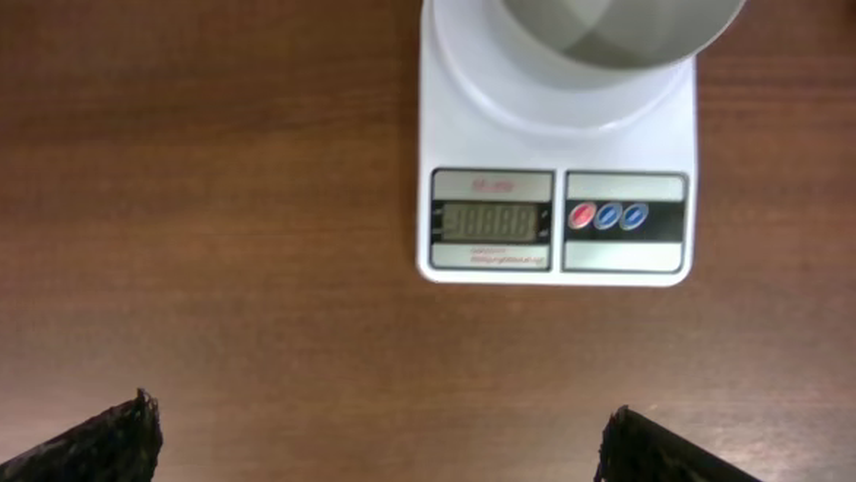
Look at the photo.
Compute the displacement from the fingertips to the bowl at [601, 21] in the end-effector frame. Answer: Move 4 in right, 3 in up and 8 in forward.
